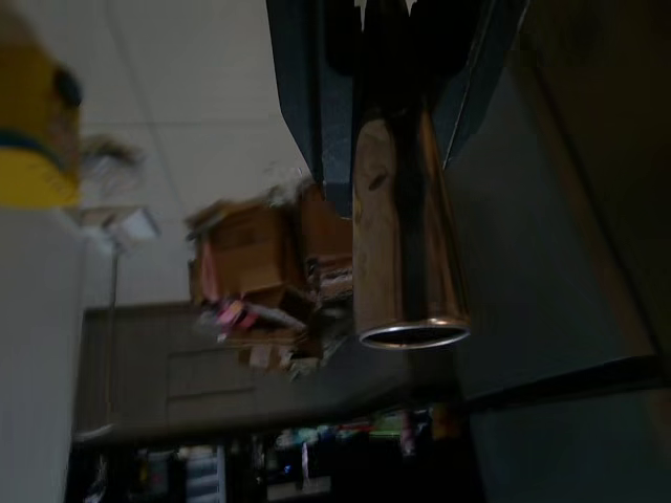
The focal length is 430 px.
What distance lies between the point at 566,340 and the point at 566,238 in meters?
0.23

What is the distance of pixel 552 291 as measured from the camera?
0.93 m

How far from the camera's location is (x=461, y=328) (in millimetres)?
72

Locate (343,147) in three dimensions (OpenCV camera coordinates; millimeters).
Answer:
(1, -18, 76)

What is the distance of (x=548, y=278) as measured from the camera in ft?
3.04

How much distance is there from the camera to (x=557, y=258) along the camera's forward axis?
89.4cm

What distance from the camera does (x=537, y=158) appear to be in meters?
0.89

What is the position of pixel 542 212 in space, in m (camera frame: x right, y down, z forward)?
(0.441, -0.073, 0.903)

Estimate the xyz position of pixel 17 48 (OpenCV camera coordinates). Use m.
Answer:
(-0.631, -0.392, 0.842)

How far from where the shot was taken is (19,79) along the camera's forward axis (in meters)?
0.84

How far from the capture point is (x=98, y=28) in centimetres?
86.7

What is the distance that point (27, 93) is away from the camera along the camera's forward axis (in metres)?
0.84

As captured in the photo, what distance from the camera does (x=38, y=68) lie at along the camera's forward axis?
0.85m
